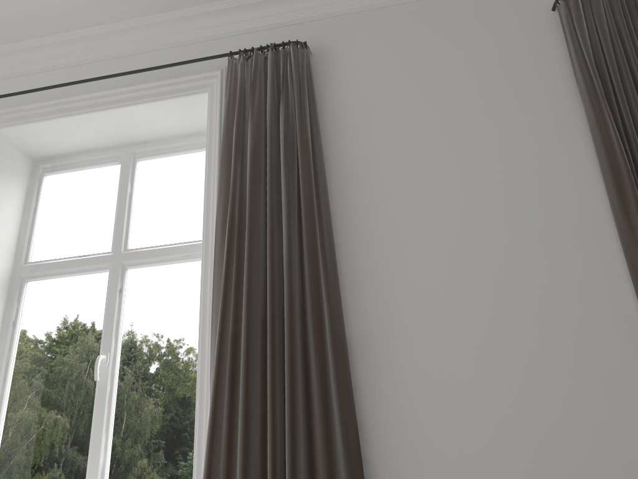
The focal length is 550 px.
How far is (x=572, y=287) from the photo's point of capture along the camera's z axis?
187 cm

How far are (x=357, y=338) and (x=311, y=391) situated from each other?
0.86 feet

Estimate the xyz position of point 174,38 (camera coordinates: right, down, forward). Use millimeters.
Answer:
(-703, -975, 2682)

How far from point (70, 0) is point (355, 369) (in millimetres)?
2124

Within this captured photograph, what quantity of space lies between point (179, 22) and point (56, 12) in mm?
574

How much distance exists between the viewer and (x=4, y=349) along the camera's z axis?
2.58 metres

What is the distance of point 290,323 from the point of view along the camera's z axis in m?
1.84

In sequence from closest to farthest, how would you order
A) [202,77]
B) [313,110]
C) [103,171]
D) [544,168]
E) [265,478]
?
[265,478], [544,168], [313,110], [202,77], [103,171]

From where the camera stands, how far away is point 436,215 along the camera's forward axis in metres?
2.07

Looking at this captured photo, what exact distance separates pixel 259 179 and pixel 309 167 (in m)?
0.20

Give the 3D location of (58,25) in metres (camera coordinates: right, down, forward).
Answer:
(-1.27, -1.05, 2.70)

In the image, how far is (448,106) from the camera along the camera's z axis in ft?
7.38

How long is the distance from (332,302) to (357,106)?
881 mm

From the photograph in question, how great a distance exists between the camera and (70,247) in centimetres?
278

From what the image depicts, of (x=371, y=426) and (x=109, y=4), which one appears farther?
(x=109, y=4)

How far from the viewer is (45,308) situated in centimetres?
266

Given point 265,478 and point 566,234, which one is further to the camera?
point 566,234

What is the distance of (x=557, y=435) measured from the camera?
1.71 meters

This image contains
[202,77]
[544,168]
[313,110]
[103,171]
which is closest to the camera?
[544,168]

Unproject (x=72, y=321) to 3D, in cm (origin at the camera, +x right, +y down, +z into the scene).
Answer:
(-116, 39, 261)

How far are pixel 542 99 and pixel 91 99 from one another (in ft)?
6.70

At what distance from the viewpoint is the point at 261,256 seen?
2.03 meters

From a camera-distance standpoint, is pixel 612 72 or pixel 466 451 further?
pixel 612 72
